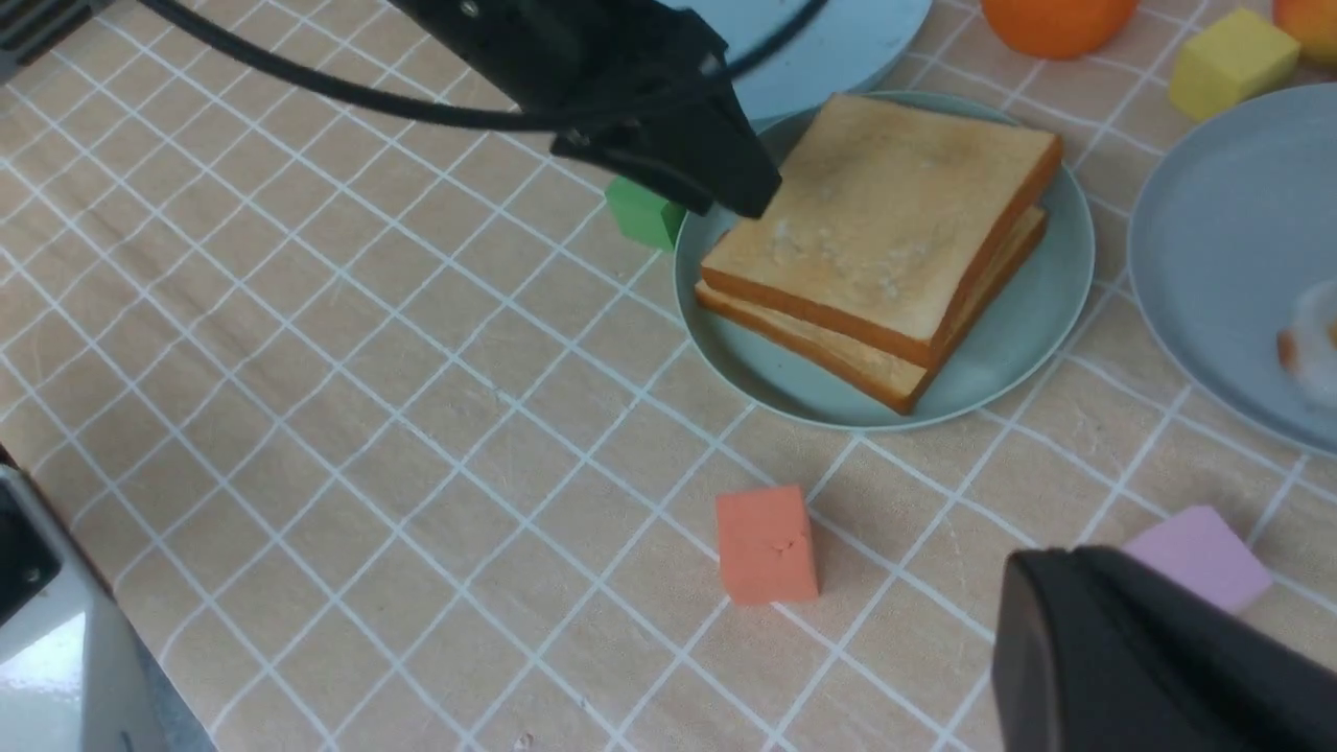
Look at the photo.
[INFO] the orange cube width, estimated: 3.5 centimeters
[INFO] direct distance the orange cube near 768,567–the plate near 1233,228: 25.9 centimeters
[INFO] range to the orange cube: 36.0 centimeters
[INFO] the plate near 1233,228 depth value: 42.0 centimeters
